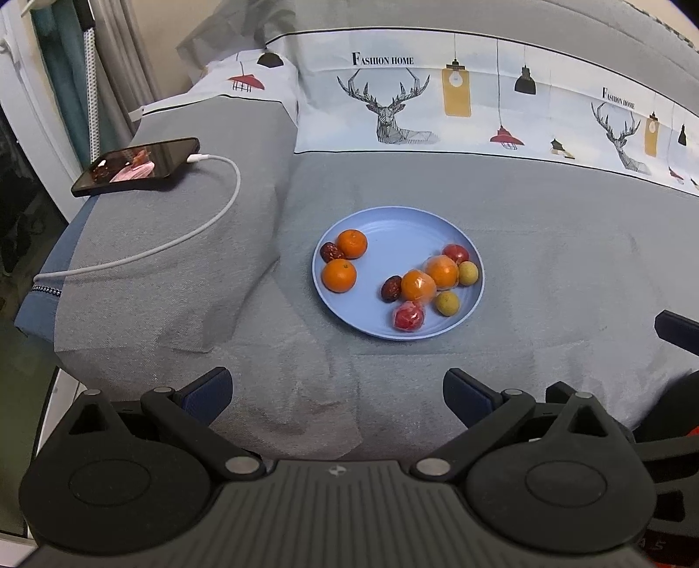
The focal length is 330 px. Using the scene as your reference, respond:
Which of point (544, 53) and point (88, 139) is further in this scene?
point (88, 139)

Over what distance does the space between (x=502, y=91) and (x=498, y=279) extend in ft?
1.553

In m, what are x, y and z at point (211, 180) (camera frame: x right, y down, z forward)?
(-0.128, -0.110, 0.291)

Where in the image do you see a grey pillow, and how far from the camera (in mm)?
(165, 271), 227 mm

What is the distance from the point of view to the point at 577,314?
1.058 feet

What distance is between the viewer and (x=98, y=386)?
182 mm

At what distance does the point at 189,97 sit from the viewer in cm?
39.5

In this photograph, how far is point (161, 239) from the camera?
0.239 metres

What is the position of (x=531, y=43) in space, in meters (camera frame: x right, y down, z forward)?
(0.410, -0.535, 0.450)

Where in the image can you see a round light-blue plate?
(405,227)

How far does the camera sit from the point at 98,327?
185mm

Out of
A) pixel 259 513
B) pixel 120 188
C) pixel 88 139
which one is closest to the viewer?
pixel 259 513

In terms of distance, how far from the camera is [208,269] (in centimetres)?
25.1

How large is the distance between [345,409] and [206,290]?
0.159 m

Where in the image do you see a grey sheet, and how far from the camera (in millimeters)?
(546, 271), 367 millimeters

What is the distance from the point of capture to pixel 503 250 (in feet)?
1.290

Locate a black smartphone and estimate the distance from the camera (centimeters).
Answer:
(135,165), 27.1 centimeters

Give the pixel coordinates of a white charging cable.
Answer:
(193,233)

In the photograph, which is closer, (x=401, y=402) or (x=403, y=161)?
(x=401, y=402)

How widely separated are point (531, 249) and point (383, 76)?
0.449 metres

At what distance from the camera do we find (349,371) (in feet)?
1.011

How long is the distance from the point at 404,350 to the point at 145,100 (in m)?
0.965
